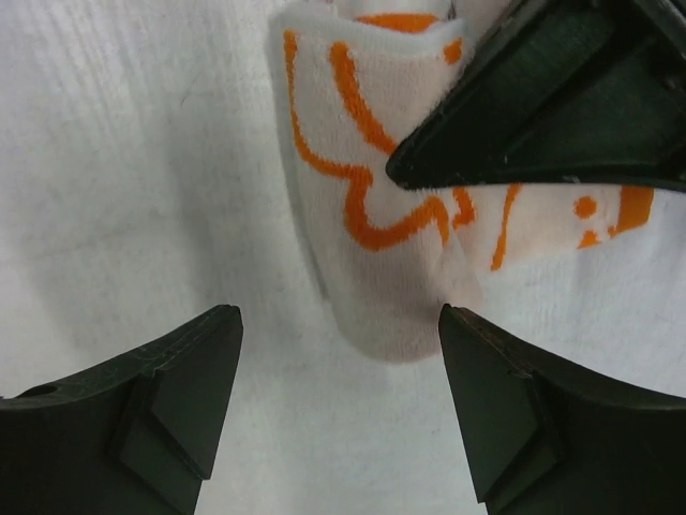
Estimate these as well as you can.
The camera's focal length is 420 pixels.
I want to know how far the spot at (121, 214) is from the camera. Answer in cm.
16.0 centimeters
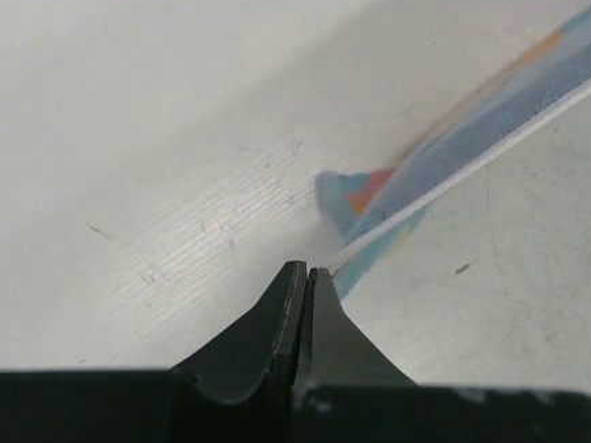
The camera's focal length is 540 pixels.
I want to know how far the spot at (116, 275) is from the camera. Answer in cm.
37.1 centimeters
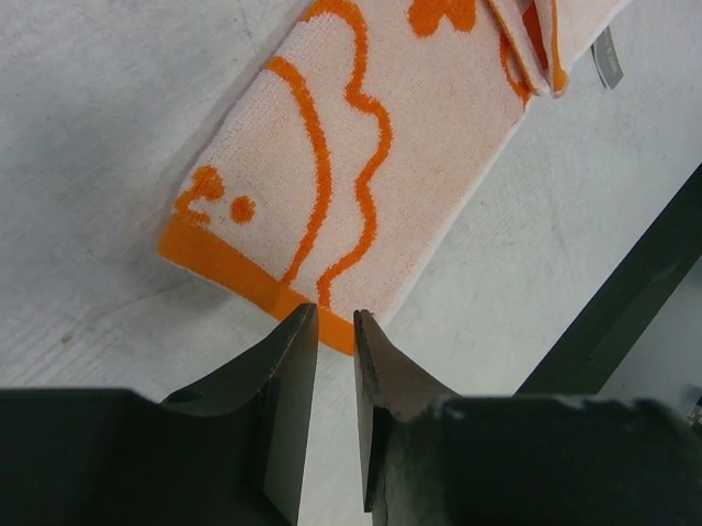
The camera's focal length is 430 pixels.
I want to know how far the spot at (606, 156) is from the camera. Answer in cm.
31.0 centimeters
